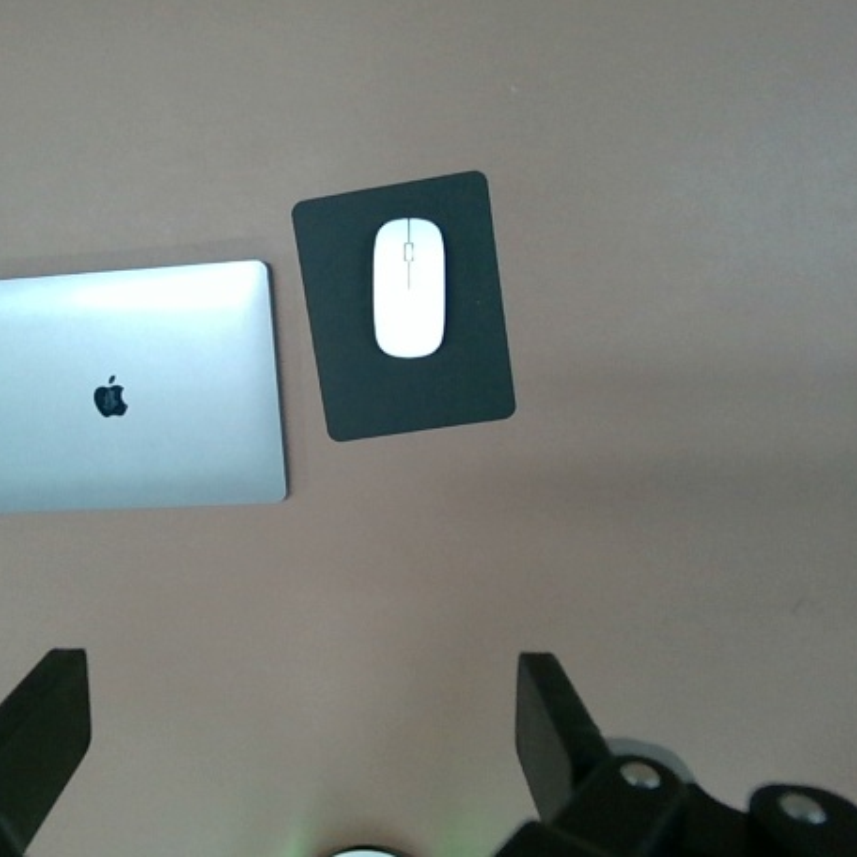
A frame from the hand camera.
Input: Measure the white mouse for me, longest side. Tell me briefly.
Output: 11.3 cm, roughly.
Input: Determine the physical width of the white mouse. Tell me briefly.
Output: Maybe 5.8 cm.
